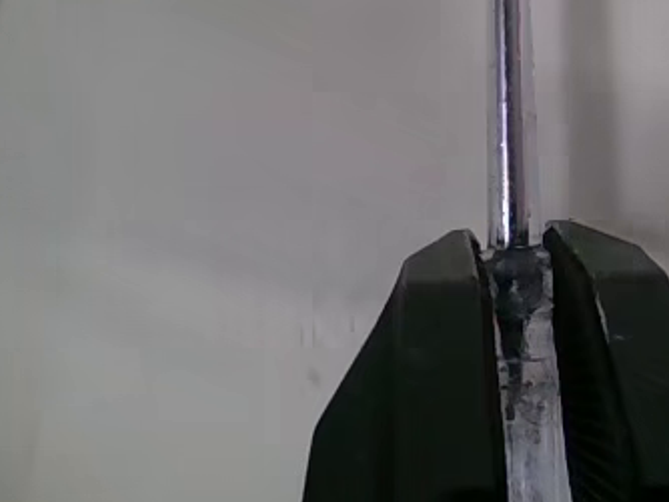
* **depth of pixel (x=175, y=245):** 5.2 inches
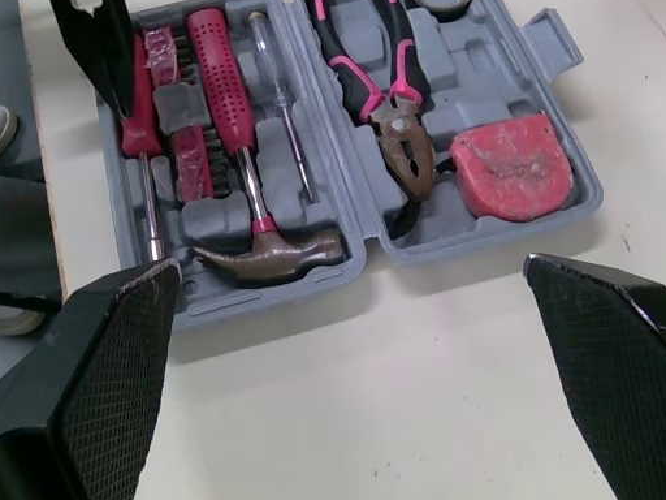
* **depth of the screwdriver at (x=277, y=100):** 11.5 inches
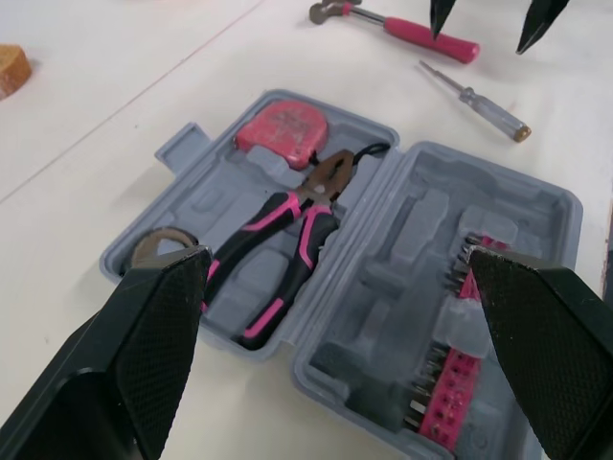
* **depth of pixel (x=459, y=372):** 7.4 inches
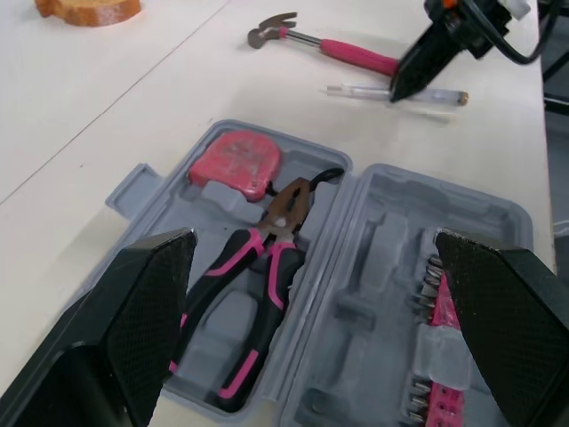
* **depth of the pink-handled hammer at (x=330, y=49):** 15.2 inches
